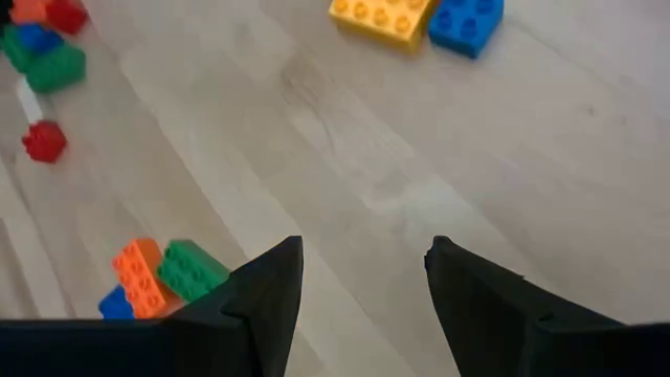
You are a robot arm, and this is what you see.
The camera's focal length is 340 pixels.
<question>Suppose a light puff of air blows the blue block @ [466, 19] slightly toward the camera's right. Do the blue block @ [466, 19] and the green block @ [192, 272] end up closer together or further apart?</question>
<answer>Further apart</answer>
<question>Suppose the picture is mirrored top-to-bottom. Is the blue block @ [466, 19] then to the right or left of the orange block @ [152, 298]?</question>
<answer>Right</answer>
